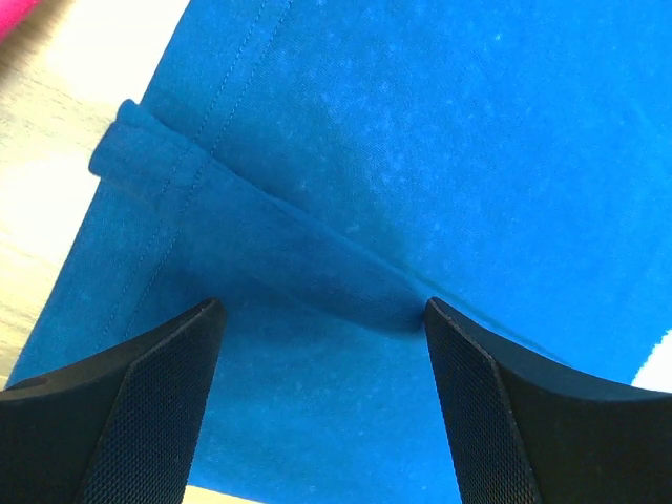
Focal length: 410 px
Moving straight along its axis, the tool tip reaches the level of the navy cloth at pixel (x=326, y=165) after 37 millimeters.
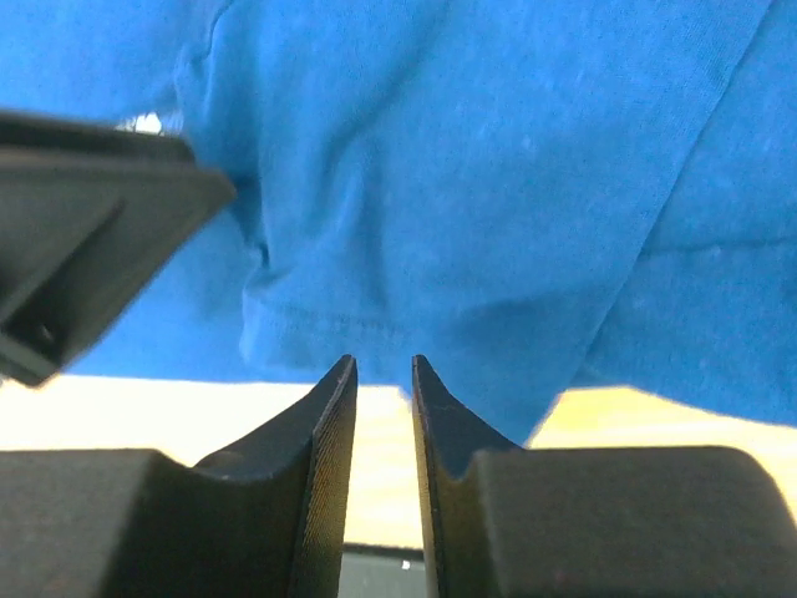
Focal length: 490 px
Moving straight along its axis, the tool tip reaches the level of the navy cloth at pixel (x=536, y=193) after 47 millimeters.
